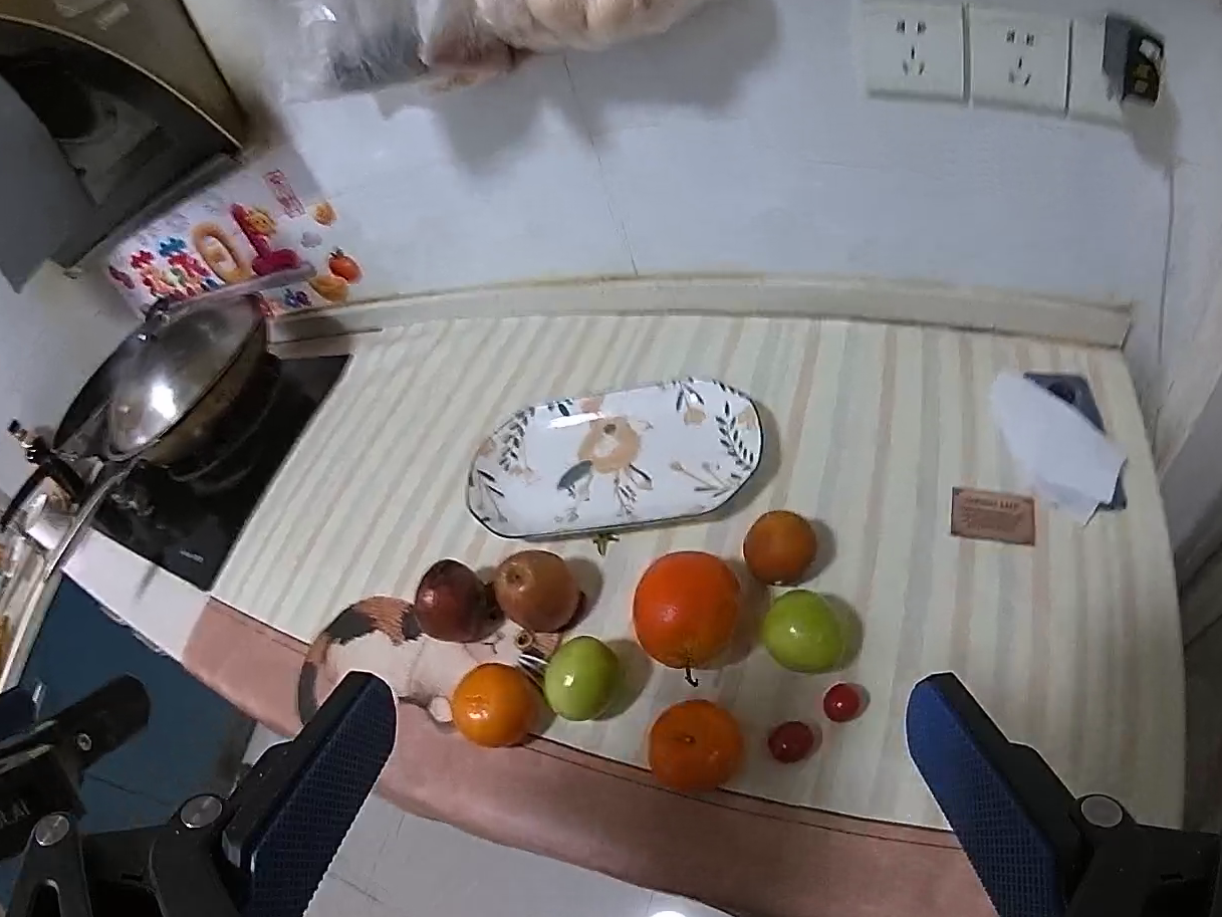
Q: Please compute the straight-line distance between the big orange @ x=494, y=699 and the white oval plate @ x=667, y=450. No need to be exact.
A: ~27 cm
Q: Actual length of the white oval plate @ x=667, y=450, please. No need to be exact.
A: ~28 cm
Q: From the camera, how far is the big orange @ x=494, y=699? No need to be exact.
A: ~42 cm
